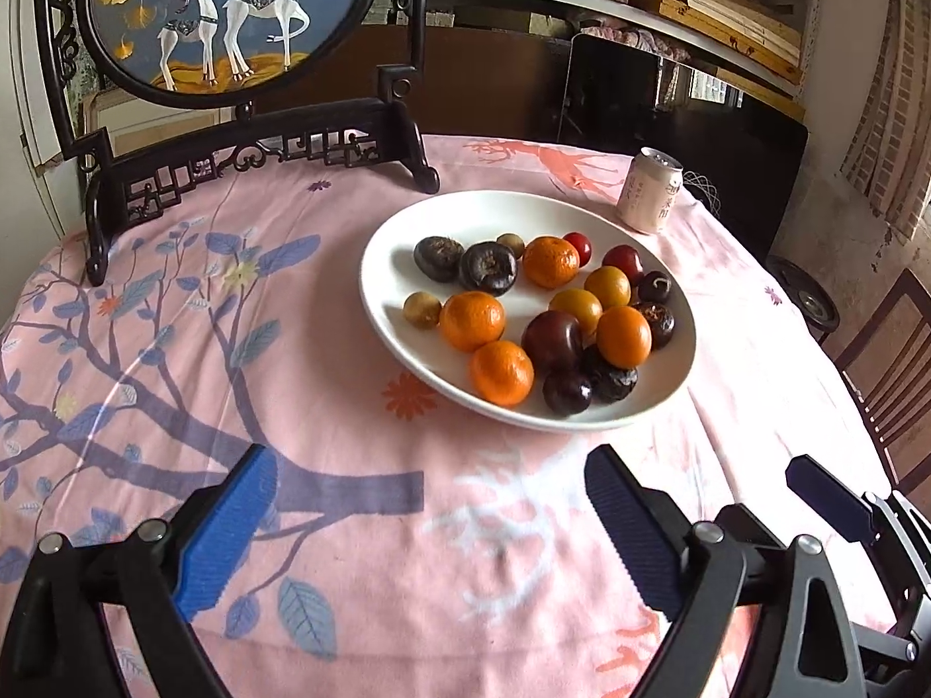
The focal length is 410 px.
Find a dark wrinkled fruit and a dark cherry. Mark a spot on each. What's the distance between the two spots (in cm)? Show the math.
Dark wrinkled fruit: pixel (437, 255), depth ≈ 29.8 cm
Dark cherry: pixel (566, 390), depth ≈ 21.9 cm
Difference across the image ≈ 11.4 cm
Depth difference = 29.8 − 21.9 = 7.9 cm
Total distance = √(difference across the image² + depth difference²) = √(11.4² + 7.9²) = 13.9 cm
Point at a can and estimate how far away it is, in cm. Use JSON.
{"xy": [654, 178], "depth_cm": 36.7}
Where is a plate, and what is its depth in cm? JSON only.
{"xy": [467, 217], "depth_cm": 35.6}
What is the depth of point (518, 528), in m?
0.190
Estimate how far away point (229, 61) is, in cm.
29.6
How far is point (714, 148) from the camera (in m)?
0.931
